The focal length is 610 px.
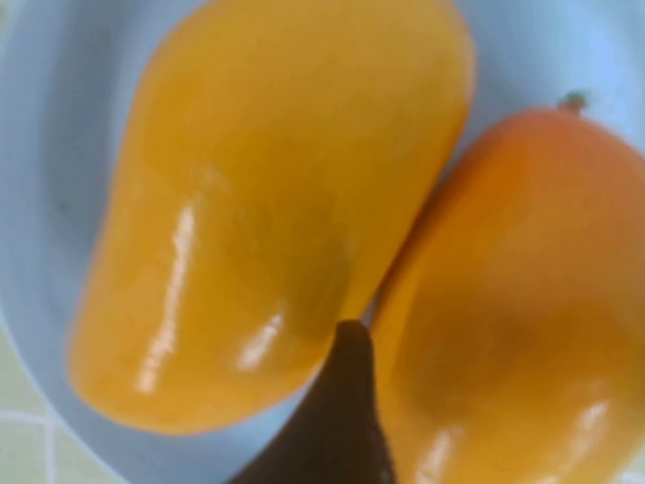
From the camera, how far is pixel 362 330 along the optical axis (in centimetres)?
11.2

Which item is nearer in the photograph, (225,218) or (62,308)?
(225,218)

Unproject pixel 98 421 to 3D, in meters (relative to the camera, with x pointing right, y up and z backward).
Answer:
(-0.063, -0.048, -0.175)

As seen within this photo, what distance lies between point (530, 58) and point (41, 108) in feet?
0.426

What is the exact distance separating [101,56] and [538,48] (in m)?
0.115

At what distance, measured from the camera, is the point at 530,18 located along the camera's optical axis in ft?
0.535

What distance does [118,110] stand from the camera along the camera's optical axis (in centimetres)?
16.3

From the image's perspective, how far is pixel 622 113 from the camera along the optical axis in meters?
0.165

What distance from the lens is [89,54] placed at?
0.515 ft

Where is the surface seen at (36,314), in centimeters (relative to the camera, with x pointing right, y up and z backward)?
(-7.8, -1.6, -17.0)

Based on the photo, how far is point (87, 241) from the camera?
17.1 cm

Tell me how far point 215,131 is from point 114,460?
0.115 meters

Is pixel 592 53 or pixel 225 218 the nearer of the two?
pixel 225 218

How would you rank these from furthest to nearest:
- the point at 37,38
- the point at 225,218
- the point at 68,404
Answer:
the point at 68,404 > the point at 37,38 > the point at 225,218

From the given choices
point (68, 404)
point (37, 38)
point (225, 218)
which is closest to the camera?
point (225, 218)

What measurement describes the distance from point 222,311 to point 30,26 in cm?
8.9

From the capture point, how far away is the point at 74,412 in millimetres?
174

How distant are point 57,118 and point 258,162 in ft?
0.265

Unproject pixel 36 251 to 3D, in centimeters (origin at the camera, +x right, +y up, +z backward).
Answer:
(-7.7, 0.1, -16.8)

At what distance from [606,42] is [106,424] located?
0.173 metres

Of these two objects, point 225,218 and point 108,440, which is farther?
point 108,440

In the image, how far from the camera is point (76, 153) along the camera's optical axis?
0.546ft

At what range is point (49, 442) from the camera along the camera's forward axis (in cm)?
20.3
